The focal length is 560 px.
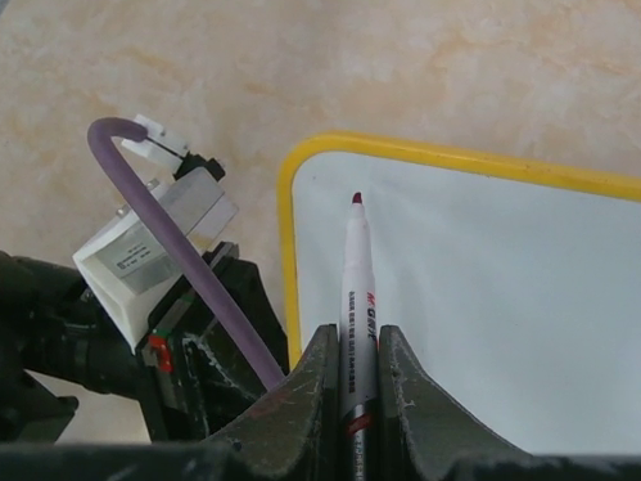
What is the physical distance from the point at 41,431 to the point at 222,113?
258 mm

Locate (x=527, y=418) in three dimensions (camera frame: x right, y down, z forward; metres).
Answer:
(0.091, 0.078, 0.233)

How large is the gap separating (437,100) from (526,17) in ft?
0.30

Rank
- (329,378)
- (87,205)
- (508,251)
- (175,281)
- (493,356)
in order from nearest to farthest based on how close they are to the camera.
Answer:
(329,378) → (508,251) → (493,356) → (175,281) → (87,205)

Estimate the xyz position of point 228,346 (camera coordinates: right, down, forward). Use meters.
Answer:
(-0.041, 0.048, 0.252)

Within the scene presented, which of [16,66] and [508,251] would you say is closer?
[508,251]

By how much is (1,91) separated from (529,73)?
0.43m

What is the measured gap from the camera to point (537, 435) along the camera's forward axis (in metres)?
0.24

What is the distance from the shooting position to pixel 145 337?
24.1 cm

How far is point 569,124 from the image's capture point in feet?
1.26

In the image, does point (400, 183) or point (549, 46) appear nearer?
point (400, 183)

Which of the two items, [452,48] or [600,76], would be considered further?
[452,48]

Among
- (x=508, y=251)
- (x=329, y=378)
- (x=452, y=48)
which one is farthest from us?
(x=452, y=48)

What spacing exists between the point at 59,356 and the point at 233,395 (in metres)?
0.09

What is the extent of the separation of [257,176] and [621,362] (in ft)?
0.98

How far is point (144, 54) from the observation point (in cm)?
47.6

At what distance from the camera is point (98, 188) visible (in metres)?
0.46

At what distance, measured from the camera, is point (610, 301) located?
0.19 m

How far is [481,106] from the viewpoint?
402mm

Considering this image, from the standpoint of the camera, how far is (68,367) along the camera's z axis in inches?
10.98

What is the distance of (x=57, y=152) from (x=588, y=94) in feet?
1.37

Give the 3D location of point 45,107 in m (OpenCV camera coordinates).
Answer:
(-0.226, -0.110, 0.488)

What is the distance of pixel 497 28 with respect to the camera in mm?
411
